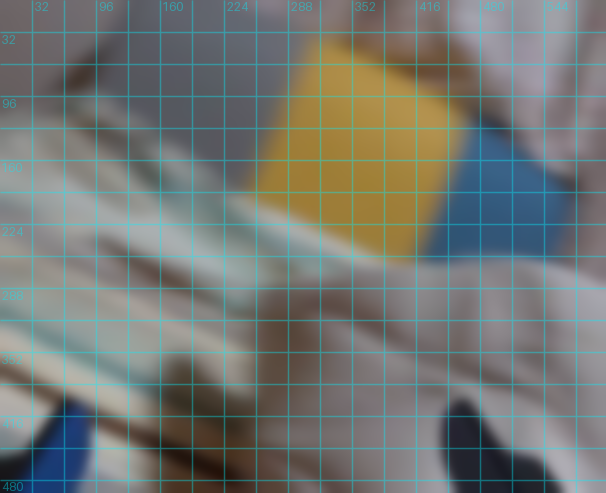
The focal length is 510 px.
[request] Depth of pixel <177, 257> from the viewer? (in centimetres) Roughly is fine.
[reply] 57 centimeters
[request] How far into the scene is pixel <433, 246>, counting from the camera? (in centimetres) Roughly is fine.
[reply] 109 centimeters
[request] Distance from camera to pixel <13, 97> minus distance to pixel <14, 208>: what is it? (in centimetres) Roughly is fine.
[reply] 76 centimeters
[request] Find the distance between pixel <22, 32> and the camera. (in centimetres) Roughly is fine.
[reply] 115 centimeters
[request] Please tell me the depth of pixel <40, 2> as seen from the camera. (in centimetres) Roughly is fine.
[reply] 113 centimeters
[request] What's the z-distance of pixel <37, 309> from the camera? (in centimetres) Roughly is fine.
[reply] 34 centimeters
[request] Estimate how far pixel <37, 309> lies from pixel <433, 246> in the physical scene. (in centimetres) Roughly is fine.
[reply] 88 centimeters
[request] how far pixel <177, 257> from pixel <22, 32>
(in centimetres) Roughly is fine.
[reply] 103 centimeters
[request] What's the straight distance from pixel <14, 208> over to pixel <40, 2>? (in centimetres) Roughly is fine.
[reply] 101 centimeters
